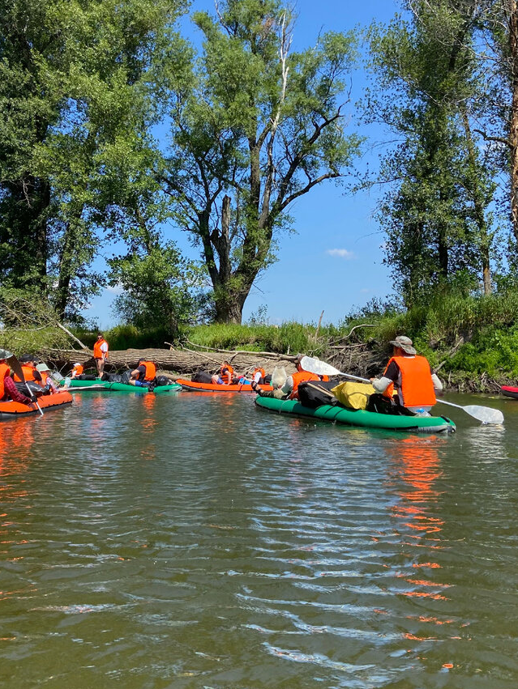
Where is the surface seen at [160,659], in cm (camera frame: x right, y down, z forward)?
(-44, 140, 306)

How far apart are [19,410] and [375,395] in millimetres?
6495

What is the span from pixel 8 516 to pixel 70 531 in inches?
31.0

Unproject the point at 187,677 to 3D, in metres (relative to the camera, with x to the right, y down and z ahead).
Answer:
(-0.30, 1.40, 2.91)

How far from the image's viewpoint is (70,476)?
7.10m

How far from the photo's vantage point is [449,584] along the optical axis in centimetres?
407

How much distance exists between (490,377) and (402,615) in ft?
53.4

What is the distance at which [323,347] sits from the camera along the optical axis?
2222 centimetres

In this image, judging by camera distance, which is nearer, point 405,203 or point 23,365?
point 23,365

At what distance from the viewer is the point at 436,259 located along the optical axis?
24.4 metres

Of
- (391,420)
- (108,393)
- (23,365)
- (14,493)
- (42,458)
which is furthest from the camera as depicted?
(108,393)

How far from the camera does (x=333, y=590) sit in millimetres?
3896

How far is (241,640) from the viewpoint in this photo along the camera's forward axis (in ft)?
10.7

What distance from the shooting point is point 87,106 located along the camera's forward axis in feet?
79.6

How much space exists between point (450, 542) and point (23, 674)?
3.11m

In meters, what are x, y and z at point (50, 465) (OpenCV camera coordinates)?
(-2.42, 1.40, 7.74)

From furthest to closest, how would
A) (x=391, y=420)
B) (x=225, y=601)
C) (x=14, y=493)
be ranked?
(x=391, y=420), (x=14, y=493), (x=225, y=601)

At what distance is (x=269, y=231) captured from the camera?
91.8ft

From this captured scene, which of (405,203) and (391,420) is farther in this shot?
(405,203)

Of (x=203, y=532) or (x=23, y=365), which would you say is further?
(x=23, y=365)

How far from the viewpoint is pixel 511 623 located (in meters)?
3.51

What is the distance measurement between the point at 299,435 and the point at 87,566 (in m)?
6.55

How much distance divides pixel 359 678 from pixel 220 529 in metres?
2.33
